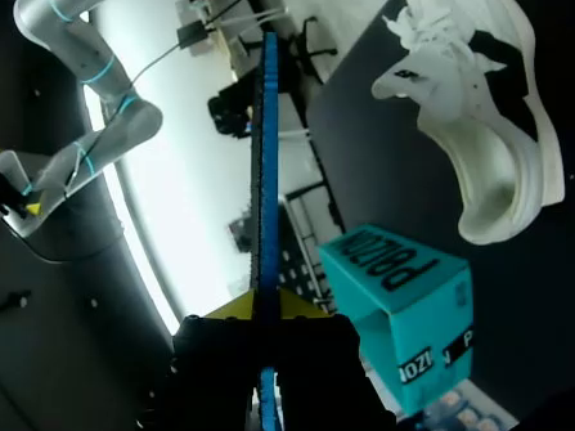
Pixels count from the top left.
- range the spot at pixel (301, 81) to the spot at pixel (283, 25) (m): 0.7
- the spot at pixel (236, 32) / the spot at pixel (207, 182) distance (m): 1.9
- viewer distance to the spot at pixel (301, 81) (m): 2.9
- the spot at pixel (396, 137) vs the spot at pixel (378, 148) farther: spot at pixel (378, 148)
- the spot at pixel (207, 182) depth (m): 3.1
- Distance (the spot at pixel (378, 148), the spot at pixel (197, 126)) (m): 2.9
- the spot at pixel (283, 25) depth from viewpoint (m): 2.5
